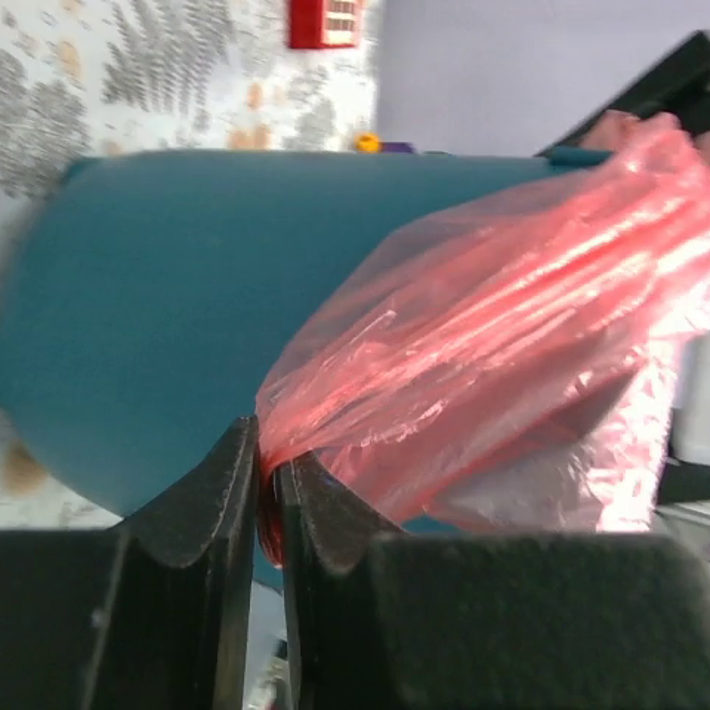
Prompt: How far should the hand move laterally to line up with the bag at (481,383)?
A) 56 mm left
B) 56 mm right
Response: B)

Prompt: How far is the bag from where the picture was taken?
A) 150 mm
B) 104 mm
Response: A)

